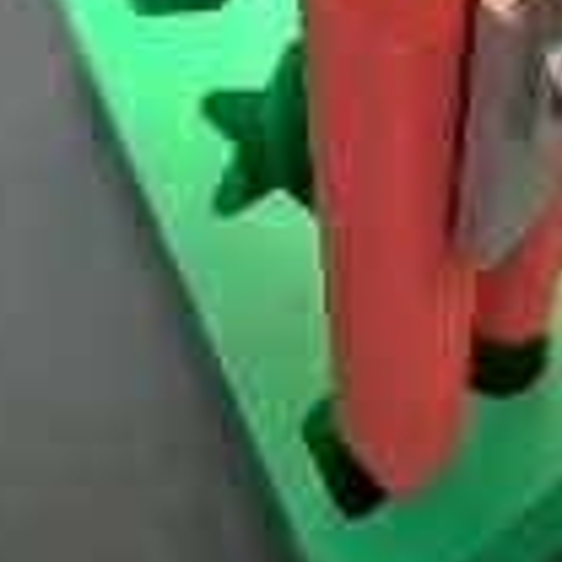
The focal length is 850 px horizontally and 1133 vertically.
farther-by pixel 159,181 vs pixel 548,391: 4.8 centimetres
pixel 370,51 or pixel 67,516 farther away: pixel 67,516
pixel 326,559 distance from pixel 370,51: 11.1 centimetres
farther from viewpoint pixel 13,478 vs pixel 326,559: pixel 13,478
range to pixel 116,72: 28.0 centimetres
